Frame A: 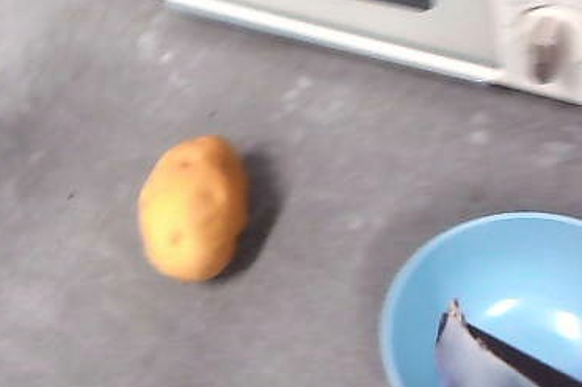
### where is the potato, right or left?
Left

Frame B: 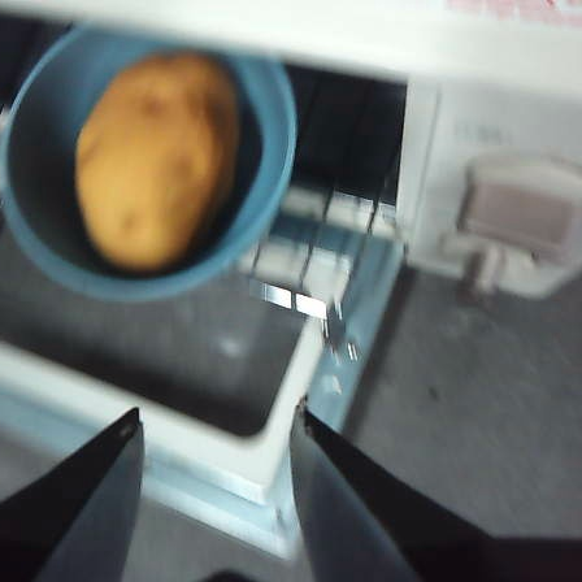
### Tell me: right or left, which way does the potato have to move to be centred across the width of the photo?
Right

